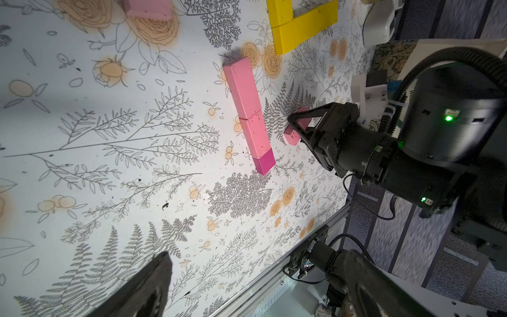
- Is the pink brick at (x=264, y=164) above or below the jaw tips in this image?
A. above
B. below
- A
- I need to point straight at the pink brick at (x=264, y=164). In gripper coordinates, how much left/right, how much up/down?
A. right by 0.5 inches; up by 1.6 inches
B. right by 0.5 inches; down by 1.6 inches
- B
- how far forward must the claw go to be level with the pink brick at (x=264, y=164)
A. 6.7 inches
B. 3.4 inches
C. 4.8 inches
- A
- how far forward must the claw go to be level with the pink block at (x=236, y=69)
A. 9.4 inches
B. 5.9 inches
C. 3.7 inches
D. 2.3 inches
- B
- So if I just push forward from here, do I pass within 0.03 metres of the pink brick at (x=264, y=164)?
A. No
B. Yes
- A
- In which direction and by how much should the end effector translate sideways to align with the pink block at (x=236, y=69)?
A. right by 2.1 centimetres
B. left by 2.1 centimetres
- B
